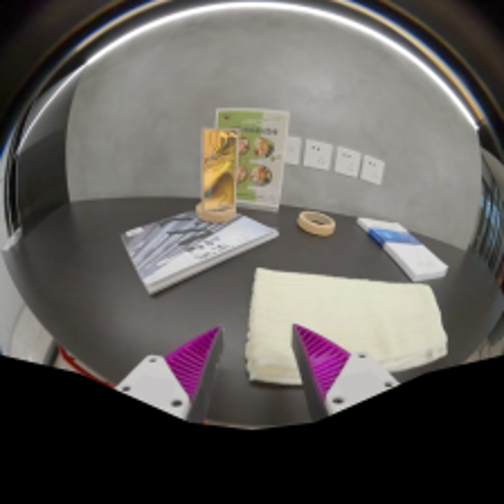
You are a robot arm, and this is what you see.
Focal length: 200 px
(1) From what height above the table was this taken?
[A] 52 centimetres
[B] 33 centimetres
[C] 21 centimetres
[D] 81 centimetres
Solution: [C]
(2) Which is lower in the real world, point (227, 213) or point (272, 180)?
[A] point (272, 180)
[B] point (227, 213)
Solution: [B]
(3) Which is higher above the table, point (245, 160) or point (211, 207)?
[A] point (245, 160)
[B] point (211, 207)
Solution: [A]
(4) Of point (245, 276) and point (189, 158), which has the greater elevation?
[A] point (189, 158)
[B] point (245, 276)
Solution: [A]
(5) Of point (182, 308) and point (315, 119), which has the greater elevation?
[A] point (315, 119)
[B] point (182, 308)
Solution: [A]
